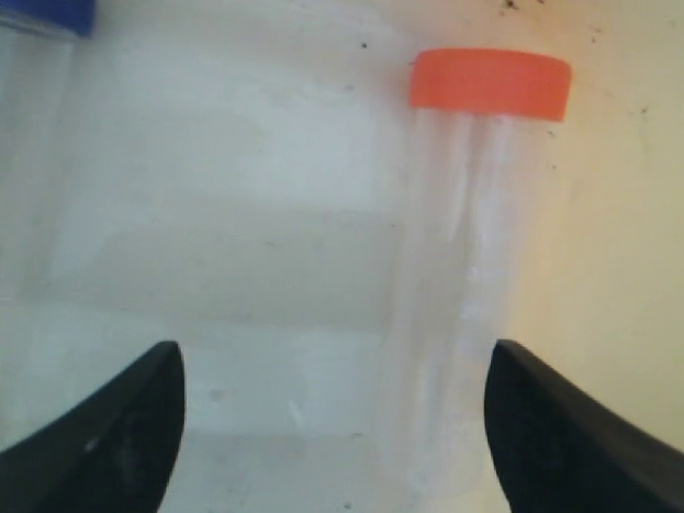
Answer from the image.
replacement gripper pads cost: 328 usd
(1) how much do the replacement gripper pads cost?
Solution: they cost 328 usd.
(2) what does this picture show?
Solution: a blurry close-up from above of clear tubes with colored caps lying on a pale surface, with two dark gripper fingers at the bottom edge.
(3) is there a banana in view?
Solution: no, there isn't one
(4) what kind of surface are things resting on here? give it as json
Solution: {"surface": "pale, speckled surface with a yellowish area on the right"}
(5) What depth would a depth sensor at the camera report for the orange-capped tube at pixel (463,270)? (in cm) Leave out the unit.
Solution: 14.8
